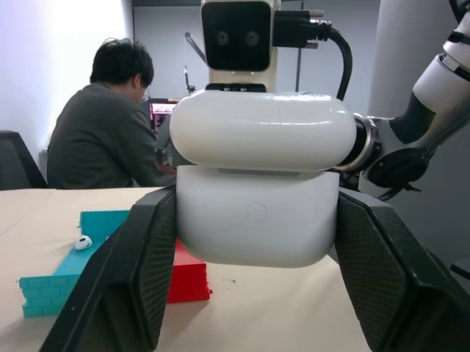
Quick one: is the earbud closer to the lens than the white case @ <255, 220>, or farther? Format: JSON
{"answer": "farther"}
Is the white case @ <255, 220> more than 1 centimeter wide from edge to edge? Format: JSON
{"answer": true}
The earbud is the target. Which way does the white case @ <255, 220> have to move in the image to reach it, right or left? Format: JSON
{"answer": "left"}
